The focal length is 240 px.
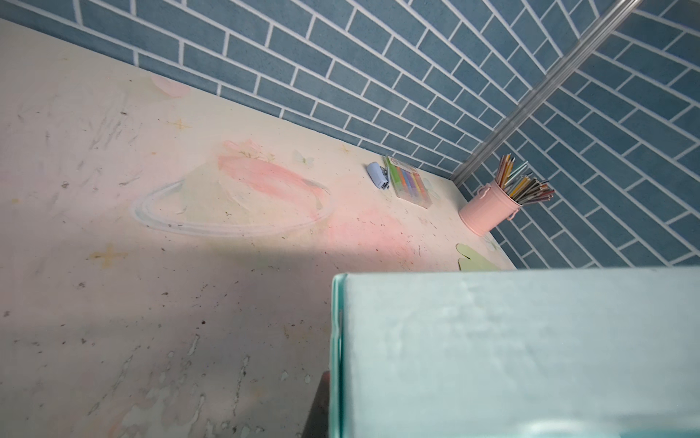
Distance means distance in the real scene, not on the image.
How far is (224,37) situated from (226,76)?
5.9 centimetres

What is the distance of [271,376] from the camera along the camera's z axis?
22.5 centimetres

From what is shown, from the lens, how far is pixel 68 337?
17.6cm

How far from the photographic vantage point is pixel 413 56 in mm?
532

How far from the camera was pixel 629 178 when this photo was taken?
1.822 feet

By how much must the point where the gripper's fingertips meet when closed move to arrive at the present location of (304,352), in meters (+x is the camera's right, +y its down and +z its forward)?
(-0.036, 0.057, 0.158)

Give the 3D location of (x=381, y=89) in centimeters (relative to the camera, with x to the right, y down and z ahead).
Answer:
(9.4, -32.3, 56.9)

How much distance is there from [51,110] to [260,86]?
1.022 feet

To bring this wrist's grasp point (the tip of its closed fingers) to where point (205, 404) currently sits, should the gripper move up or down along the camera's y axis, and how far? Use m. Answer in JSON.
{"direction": "down", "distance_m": 0.069}

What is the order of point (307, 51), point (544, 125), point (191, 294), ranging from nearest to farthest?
1. point (191, 294)
2. point (307, 51)
3. point (544, 125)

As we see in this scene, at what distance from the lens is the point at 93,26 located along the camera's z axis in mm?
370

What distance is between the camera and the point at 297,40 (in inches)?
17.82

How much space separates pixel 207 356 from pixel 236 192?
0.652ft

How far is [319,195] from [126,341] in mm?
301

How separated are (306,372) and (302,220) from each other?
0.636ft

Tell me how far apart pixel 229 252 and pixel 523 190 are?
25.02 inches

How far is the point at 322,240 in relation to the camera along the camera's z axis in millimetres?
361

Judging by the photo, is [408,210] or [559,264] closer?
[408,210]

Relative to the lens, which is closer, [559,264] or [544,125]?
[559,264]

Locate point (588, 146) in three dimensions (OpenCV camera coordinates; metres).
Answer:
(0.622, -0.218, 0.615)

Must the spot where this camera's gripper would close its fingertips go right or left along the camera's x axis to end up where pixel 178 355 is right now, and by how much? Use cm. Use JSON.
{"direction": "left", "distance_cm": 13.2}

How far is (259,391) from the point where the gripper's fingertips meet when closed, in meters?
0.15

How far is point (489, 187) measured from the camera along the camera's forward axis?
0.62 m

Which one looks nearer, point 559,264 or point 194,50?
point 194,50

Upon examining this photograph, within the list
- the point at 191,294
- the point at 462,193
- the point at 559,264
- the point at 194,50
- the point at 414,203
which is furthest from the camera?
the point at 462,193

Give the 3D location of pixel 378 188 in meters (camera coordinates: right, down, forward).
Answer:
(0.082, -0.102, 0.541)

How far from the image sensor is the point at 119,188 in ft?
0.85
